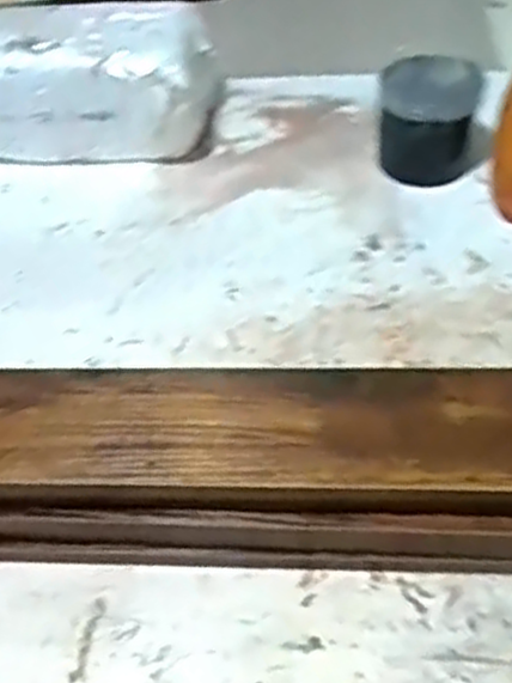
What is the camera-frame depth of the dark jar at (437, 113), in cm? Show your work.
Edges: (430, 55), (430, 186)
Actual size parallel to the image plane ~ 10.7 cm
Size in the image = 186 - 55 = 131 px
Focal length ~ 920 px
Distance from the camera = focal length * actual size / size in the image = 920 * 10.7 / 131 = 75.1 cm
